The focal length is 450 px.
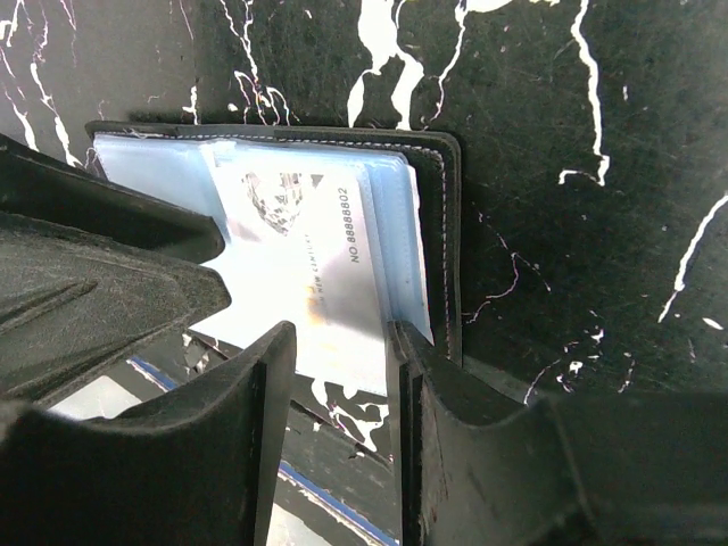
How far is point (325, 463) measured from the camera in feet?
0.815

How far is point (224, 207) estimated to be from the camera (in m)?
0.156

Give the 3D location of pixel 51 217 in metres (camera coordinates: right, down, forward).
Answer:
(-0.101, -0.019, 0.143)

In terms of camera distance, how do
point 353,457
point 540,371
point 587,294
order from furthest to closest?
1. point 353,457
2. point 540,371
3. point 587,294

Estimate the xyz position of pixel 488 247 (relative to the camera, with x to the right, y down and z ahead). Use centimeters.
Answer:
(3.5, -0.8, 12.6)

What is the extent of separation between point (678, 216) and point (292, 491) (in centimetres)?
26.2

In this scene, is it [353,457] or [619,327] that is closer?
[619,327]

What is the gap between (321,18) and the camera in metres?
0.118

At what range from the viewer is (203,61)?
14.6cm

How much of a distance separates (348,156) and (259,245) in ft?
0.177

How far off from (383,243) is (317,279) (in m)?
0.032

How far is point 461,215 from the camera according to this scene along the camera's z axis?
0.126 metres

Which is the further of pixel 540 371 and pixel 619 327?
pixel 540 371

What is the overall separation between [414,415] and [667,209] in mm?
72

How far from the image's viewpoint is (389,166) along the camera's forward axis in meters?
0.117

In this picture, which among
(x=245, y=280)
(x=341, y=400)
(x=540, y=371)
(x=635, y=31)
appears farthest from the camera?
(x=341, y=400)

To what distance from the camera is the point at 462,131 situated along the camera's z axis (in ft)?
0.372

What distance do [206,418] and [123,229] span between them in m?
0.108

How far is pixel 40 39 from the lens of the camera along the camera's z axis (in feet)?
0.607

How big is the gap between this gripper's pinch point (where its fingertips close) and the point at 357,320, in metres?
0.008

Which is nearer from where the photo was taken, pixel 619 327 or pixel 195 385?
pixel 195 385

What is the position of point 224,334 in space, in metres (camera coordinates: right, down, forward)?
(-0.065, 0.027, 0.208)

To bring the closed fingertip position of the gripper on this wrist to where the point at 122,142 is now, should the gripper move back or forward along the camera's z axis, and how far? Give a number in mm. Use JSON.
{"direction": "forward", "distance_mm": 26}

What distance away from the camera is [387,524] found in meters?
0.246

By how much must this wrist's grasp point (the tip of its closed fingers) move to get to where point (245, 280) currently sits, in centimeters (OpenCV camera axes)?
(-3.9, -1.6, 2.6)

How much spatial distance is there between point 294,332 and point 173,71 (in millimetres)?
100

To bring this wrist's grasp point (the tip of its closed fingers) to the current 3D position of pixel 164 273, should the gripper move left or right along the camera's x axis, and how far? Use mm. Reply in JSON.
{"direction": "left", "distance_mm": 46}
